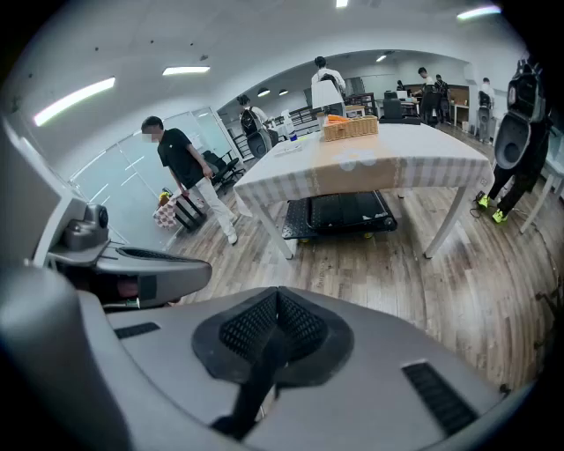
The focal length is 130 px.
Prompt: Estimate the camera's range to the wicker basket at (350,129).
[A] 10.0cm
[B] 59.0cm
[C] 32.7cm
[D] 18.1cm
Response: [B] 59.0cm

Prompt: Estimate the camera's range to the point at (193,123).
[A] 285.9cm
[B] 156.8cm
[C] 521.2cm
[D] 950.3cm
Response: [A] 285.9cm

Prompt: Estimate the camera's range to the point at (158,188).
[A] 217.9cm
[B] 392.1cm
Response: [A] 217.9cm

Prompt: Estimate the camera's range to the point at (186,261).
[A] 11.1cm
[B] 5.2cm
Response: [A] 11.1cm

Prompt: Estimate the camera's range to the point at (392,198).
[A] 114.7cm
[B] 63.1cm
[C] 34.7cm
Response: [A] 114.7cm

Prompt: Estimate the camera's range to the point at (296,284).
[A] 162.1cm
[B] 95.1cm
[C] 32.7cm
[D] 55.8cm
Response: [B] 95.1cm

